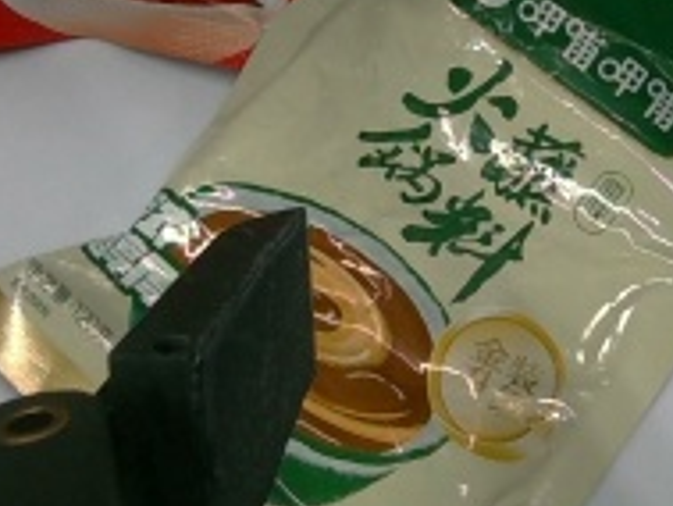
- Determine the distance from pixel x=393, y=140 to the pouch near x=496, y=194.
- 27 millimetres
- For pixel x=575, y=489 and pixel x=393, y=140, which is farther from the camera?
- pixel x=393, y=140
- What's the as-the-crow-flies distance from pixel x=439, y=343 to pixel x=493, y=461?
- 25 millimetres
